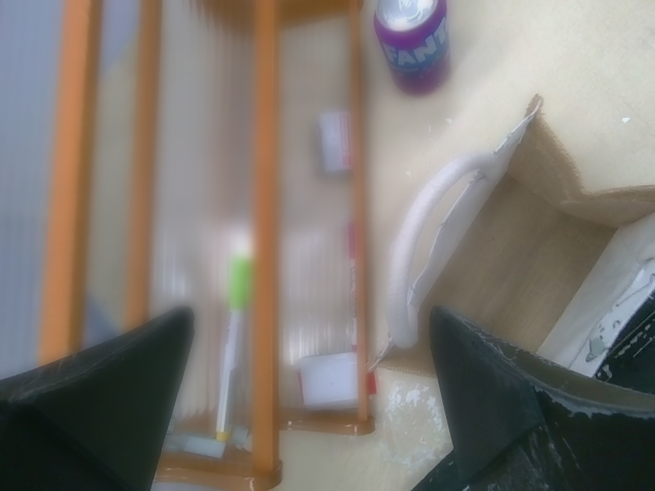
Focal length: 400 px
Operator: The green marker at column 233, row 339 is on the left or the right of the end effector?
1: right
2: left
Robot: 2: left
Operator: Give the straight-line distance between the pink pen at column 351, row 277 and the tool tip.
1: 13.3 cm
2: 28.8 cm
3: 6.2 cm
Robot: 2: 28.8 cm
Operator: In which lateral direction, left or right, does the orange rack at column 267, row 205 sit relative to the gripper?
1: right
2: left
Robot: 2: left
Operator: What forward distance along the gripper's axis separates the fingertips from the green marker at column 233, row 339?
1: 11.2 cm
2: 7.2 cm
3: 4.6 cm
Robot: 2: 7.2 cm
